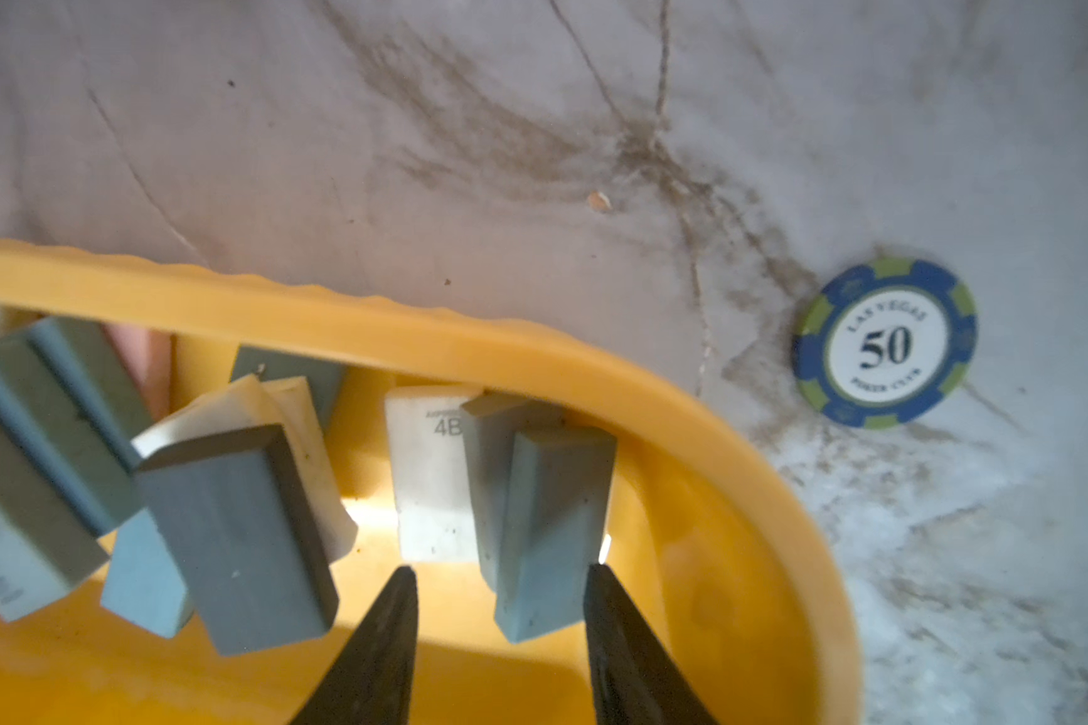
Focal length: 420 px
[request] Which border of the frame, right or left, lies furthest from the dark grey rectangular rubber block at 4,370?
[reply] right
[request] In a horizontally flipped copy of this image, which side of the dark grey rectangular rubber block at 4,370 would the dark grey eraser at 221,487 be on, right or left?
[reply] left
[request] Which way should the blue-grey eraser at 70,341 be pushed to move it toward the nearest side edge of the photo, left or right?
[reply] left
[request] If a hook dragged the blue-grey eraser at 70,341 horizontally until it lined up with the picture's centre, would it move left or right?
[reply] right
